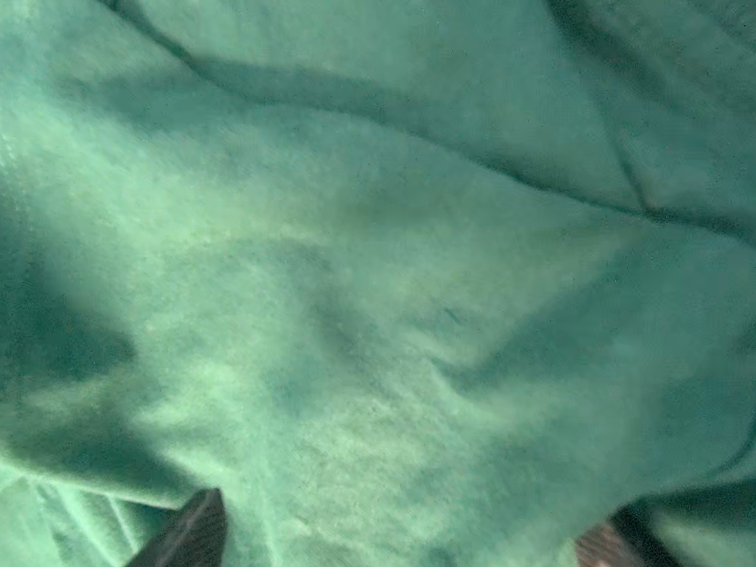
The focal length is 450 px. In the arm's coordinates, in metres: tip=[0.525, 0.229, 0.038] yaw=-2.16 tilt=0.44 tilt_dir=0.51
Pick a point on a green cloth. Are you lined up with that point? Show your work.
Green cloth: at (340, 213)
Going straight down, the gripper lands at: (386, 512)
Error right in the picture ≈ -0.011 m
Error up in the picture ≈ 0.059 m
Picture right, in the arm's axes = (cos(yaw), sin(yaw)) = (cos(-2.16), sin(-2.16)) = (-0.556, -0.831)
Picture up, in the arm's axes = (-sin(yaw), cos(yaw)) = (0.831, -0.556)
Move = error right × picture right + error up × picture up = -0.011 × (-0.556, -0.831) + 0.059 × (0.831, -0.556) = (0.055, -0.024) m
Target = tip + move = (0.525, 0.229) + (0.055, -0.024) = (0.580, 0.205) m
Length of the move = √(0.055² + (-0.024)²) = 0.060 m
Lined up (within 0.02 m)? 0.060 ≥ 0.02, so no
